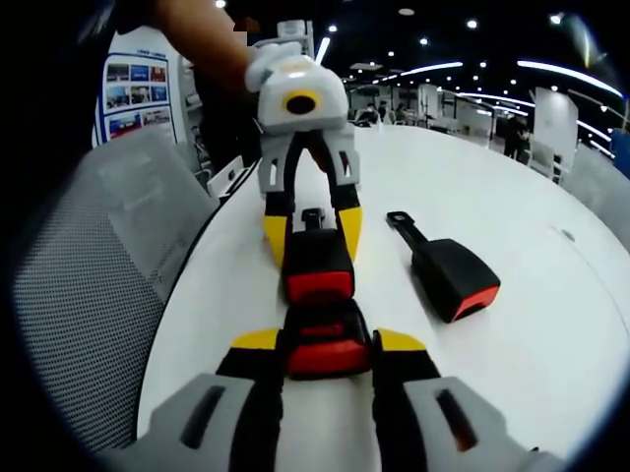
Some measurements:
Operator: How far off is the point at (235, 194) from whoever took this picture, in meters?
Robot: 0.363 m
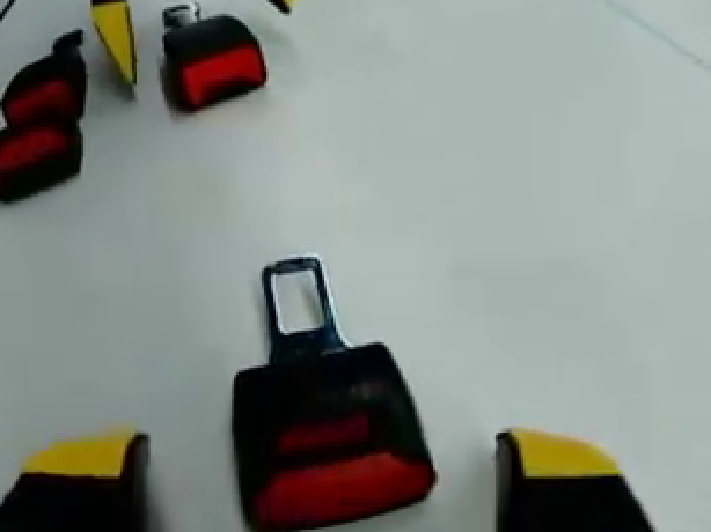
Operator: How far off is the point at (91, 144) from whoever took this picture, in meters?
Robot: 0.233 m
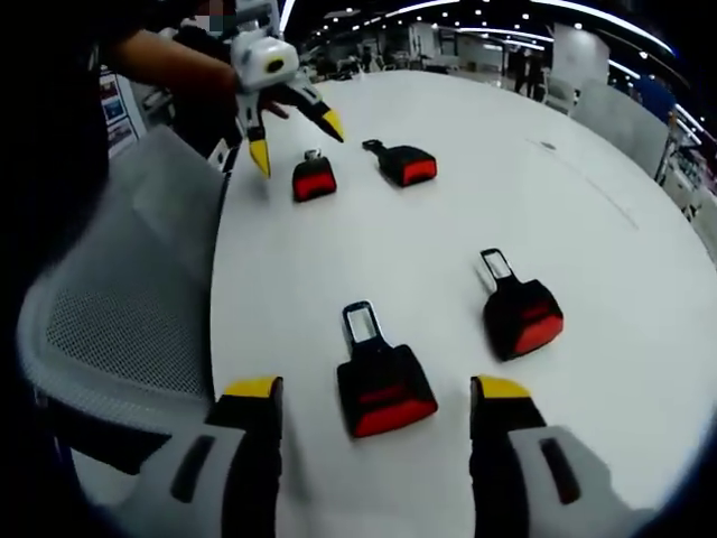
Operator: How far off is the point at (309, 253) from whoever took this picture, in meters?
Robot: 0.214 m
